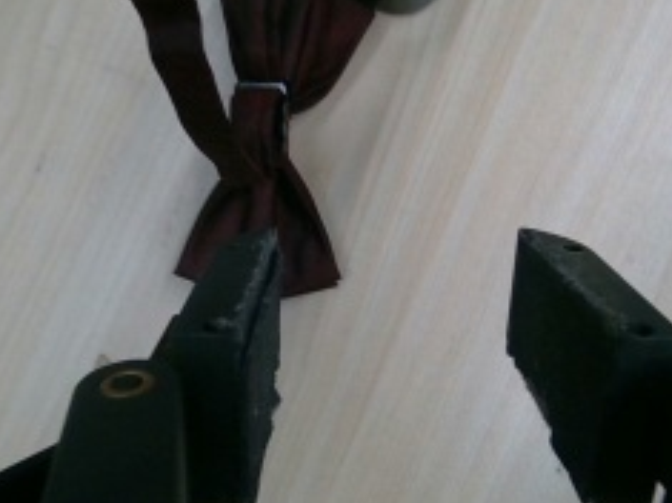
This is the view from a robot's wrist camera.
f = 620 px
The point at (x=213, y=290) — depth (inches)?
about 3.4 inches
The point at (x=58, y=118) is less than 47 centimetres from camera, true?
yes
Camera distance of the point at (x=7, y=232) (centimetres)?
about 24.5 centimetres
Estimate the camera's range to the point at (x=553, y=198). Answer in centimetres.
about 23.3 centimetres
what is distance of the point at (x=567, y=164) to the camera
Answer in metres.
about 0.233 metres
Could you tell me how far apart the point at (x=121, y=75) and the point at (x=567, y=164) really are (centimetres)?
about 17.6 centimetres
